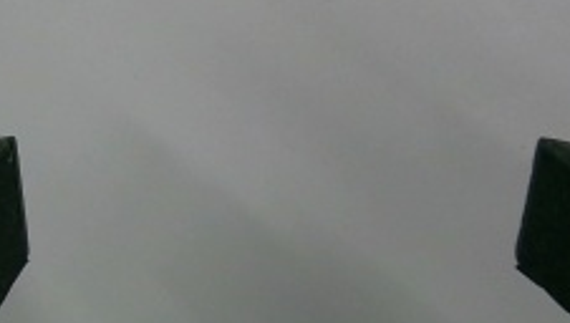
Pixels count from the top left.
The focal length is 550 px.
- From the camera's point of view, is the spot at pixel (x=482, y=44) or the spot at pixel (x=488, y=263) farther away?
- Measured from the camera, the farther of the spot at pixel (x=488, y=263) and the spot at pixel (x=482, y=44) is the spot at pixel (x=482, y=44).
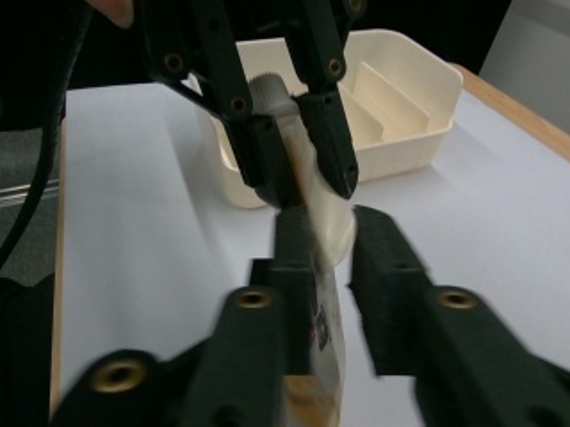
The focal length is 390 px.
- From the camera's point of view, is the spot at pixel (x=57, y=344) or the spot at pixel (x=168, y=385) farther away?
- Measured from the camera, the farther of the spot at pixel (x=168, y=385) and the spot at pixel (x=57, y=344) is the spot at pixel (x=57, y=344).
